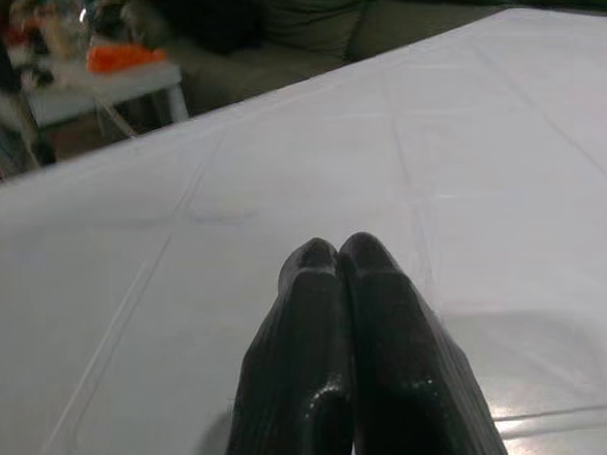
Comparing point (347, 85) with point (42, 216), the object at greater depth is point (347, 85).
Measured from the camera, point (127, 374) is 13 cm away.
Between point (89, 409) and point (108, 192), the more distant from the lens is point (108, 192).
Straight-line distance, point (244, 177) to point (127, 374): 12 cm.
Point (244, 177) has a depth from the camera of 23 cm.
